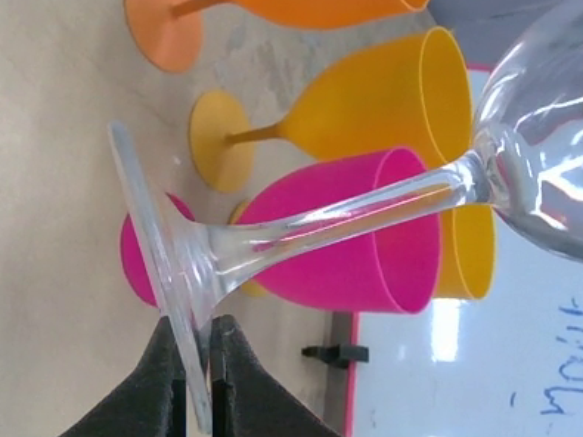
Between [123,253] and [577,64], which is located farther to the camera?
[123,253]

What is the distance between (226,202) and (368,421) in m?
0.22

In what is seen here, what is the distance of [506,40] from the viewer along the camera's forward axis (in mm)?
915

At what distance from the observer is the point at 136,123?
0.40 metres

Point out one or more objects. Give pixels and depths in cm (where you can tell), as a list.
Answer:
- wine glass [492,173]
- pink cup [337,272]: 30.3 cm

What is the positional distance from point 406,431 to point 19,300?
1.165ft

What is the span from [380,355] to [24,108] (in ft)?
1.19

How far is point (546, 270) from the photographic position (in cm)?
60.6

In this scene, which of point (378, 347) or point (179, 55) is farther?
point (378, 347)

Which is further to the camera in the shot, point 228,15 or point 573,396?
point 573,396

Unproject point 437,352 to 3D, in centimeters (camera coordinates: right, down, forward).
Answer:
(12.3, 11.6, 56.6)

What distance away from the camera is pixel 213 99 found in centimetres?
46.3

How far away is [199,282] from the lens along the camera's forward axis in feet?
0.42

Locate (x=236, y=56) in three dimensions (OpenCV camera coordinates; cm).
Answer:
(-4.4, -12.3, 49.8)

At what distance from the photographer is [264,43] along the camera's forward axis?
1.747ft

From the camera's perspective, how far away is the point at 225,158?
0.47m

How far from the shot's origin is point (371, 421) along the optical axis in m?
0.54

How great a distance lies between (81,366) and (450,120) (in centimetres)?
27.0
